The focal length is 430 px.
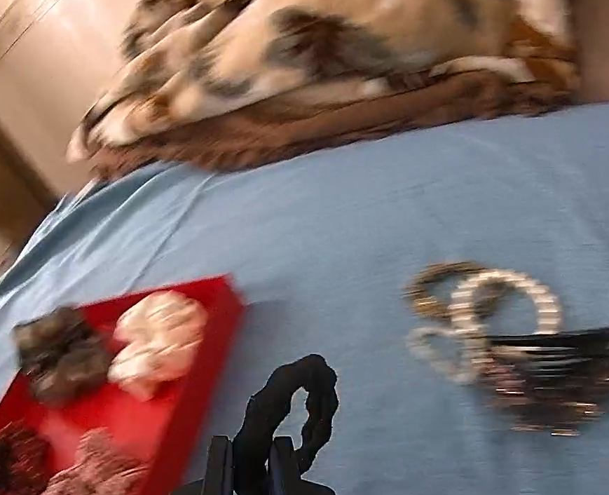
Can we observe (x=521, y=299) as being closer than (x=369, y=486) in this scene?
No

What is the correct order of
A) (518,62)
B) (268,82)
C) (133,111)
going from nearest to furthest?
(518,62) → (268,82) → (133,111)

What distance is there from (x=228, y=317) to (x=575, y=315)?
0.26 metres

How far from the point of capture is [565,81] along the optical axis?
415mm

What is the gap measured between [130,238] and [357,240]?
364 millimetres

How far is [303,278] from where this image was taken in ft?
1.18

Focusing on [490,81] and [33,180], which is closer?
[490,81]

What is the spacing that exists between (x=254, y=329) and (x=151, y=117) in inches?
16.26

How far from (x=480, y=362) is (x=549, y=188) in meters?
0.21

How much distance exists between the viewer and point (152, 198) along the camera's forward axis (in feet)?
2.08

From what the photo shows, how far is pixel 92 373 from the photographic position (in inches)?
13.17

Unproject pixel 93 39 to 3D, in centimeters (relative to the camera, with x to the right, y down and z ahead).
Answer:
(-50.3, -56.4, 91.9)

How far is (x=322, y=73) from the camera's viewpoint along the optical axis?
479mm

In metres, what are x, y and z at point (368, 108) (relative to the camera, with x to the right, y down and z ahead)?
(0.080, -0.172, 0.507)

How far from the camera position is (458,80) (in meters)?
0.46

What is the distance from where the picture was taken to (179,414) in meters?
0.25

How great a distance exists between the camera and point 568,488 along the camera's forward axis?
156mm
